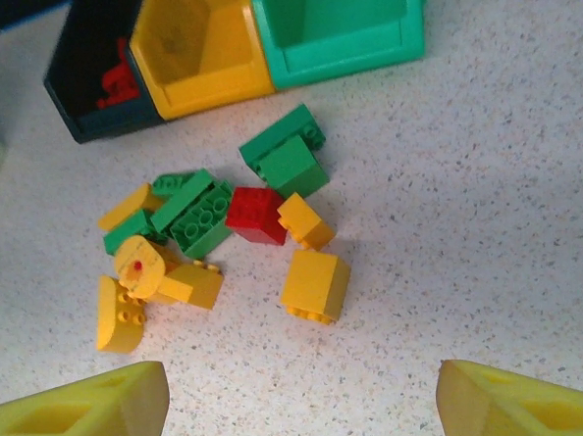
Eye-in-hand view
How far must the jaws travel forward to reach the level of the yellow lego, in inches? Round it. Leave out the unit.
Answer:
5
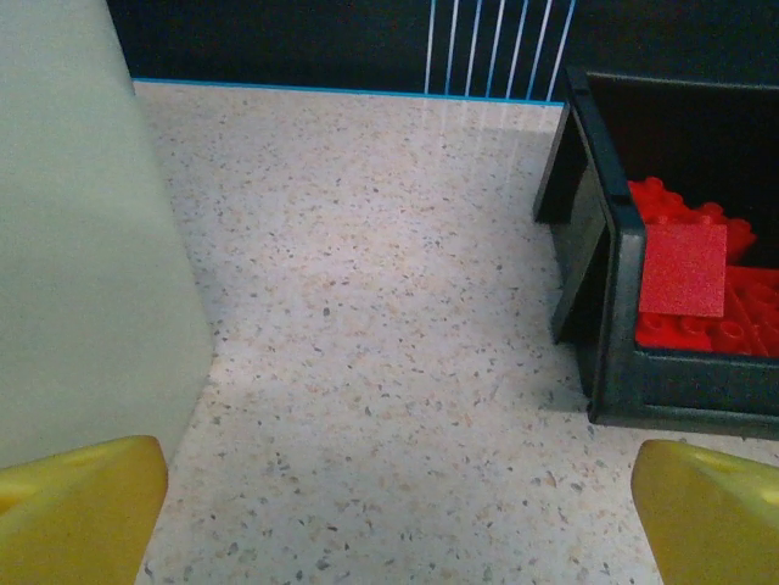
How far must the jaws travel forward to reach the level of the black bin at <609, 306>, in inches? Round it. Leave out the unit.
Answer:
3
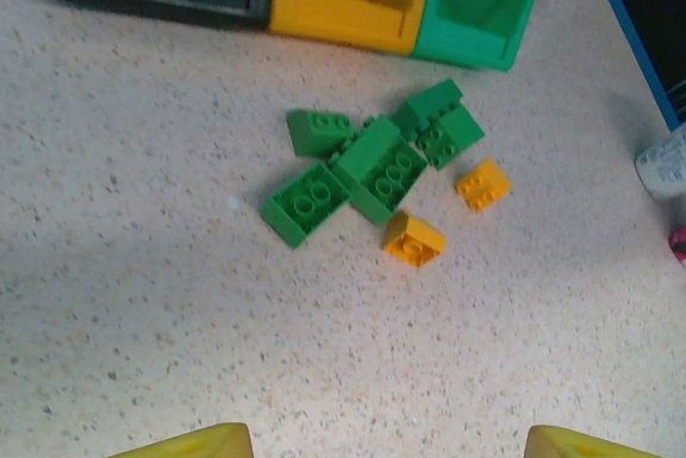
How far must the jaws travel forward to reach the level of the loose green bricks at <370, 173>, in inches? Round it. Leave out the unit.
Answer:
10
